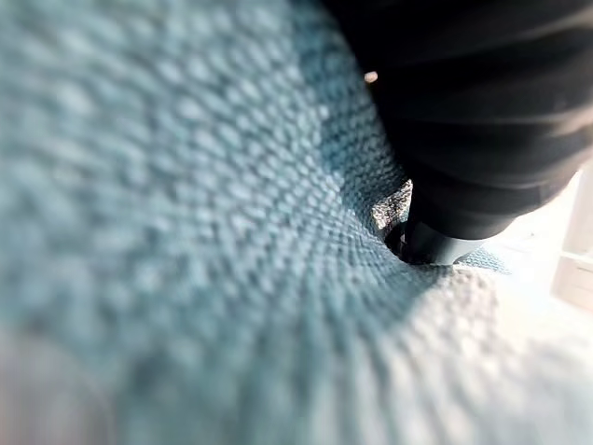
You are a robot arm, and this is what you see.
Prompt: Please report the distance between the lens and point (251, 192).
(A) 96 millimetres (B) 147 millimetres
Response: (A)

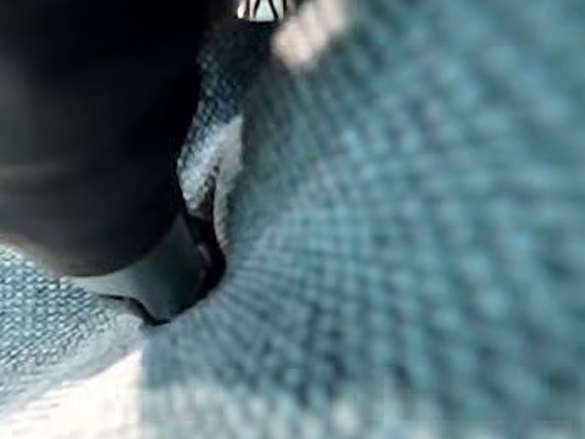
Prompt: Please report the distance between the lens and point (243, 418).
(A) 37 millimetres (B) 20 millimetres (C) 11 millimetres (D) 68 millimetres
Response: (D)

